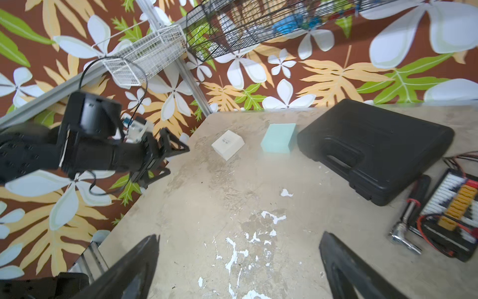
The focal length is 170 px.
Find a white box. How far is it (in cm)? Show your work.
Position in the image: (229, 142)
Opposite edges: (218, 153), (237, 135)
Apparent span = sqrt((237 - 218)^2 + (153 - 135)^2) = 26 px
Physical span ≈ 9.6 cm
Distance from the camera = focal length * physical span / apparent span = 170 * 9.6 / 26 = 62.8 cm
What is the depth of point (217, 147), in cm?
62.8
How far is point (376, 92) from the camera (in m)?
0.51
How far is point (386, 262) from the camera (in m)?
0.28
